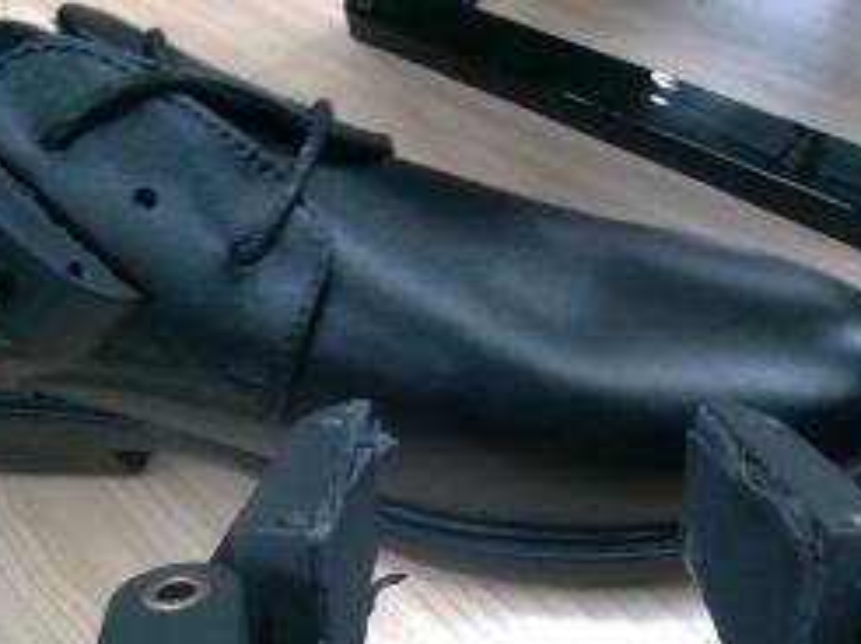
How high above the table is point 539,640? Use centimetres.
0.0 cm

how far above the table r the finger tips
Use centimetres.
7.8 cm

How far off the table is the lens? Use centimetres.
17.6 cm

